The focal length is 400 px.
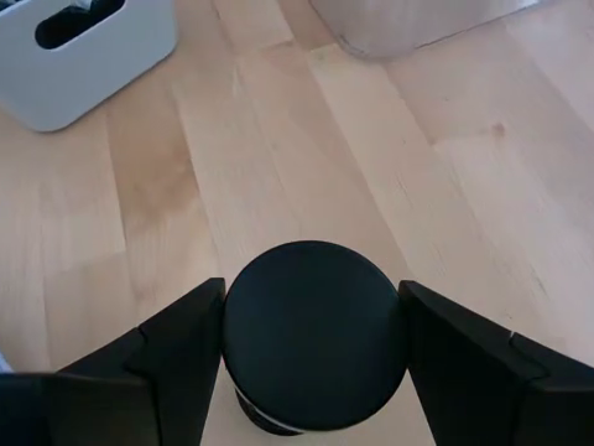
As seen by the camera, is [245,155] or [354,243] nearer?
[354,243]

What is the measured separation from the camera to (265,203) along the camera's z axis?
0.751 feet

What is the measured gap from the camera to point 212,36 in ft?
0.953

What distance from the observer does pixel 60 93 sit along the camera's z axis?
0.765 ft

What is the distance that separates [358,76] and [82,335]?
0.228 metres

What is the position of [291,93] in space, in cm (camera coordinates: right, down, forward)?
(-0.4, -8.5, 26.5)

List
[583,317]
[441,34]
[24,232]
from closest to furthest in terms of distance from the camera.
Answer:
[583,317] → [24,232] → [441,34]

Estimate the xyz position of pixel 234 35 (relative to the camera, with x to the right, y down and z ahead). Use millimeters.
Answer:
(-46, -137, 291)

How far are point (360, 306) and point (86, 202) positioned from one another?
0.195m

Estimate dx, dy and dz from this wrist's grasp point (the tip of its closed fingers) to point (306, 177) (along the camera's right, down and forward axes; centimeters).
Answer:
(0.2, -4.7, 12.7)

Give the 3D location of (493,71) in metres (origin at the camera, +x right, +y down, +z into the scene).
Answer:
(0.129, -0.100, 0.272)

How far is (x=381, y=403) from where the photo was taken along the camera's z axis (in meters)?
0.090

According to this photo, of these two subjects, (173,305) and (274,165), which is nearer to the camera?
(173,305)

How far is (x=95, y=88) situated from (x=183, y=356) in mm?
237

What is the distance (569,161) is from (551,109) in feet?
0.127

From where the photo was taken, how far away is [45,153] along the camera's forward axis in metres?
0.246

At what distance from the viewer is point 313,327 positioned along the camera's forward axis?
9.4 cm

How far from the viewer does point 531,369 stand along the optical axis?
0.207 feet

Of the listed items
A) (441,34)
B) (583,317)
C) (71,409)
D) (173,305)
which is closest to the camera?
(71,409)

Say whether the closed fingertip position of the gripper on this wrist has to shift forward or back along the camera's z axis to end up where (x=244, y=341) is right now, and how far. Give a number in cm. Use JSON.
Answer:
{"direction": "back", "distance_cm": 1.8}

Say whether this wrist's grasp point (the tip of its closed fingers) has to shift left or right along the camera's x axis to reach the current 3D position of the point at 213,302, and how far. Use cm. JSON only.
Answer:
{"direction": "left", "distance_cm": 2.2}

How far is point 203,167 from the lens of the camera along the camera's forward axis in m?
0.240

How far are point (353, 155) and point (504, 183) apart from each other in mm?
86

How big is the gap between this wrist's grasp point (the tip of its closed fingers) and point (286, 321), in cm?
1.7

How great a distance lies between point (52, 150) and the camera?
0.246 metres

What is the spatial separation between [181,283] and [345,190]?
105mm

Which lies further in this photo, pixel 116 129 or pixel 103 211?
pixel 116 129
